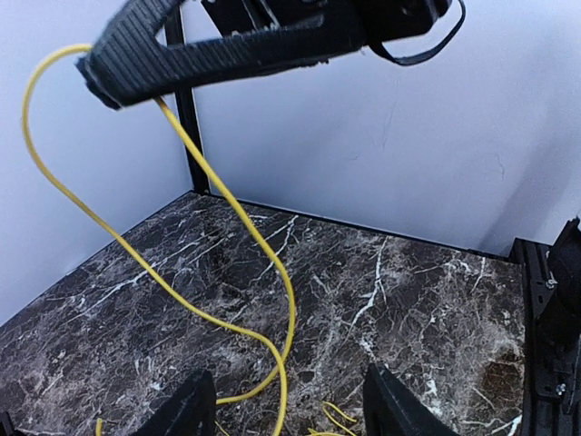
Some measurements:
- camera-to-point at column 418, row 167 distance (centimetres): 49.6
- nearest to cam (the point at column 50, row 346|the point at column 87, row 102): point at column 50, row 346
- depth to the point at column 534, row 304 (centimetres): 31.3
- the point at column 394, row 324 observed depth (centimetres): 34.6
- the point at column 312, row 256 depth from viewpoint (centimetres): 47.6
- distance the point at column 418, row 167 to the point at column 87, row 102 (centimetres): 61.7
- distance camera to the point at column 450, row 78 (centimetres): 39.6
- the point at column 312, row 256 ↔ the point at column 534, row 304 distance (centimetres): 33.9
